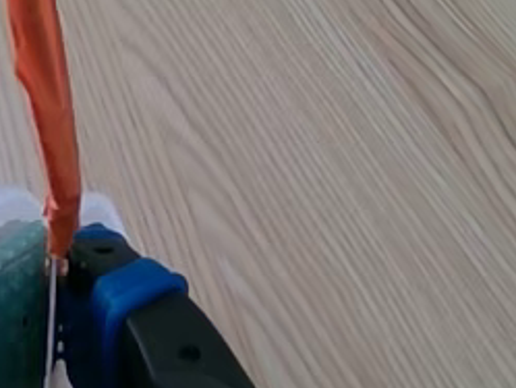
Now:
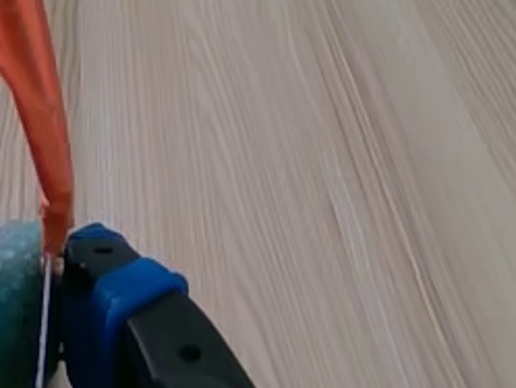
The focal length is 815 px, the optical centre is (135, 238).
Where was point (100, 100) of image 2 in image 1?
out of view
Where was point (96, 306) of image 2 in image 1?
on the gripper
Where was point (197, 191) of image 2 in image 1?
out of view
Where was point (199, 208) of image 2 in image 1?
out of view
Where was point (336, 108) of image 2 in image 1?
out of view
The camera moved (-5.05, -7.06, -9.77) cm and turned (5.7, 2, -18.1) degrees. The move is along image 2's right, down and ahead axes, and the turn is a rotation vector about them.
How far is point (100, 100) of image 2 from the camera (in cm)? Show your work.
Match in image 1: out of view, so can't triangulate
Depth: about 52.6 cm
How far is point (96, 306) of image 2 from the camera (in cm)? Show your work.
Match in image 1: it moves with the camera, so can't triangulate
Depth: about 10.4 cm
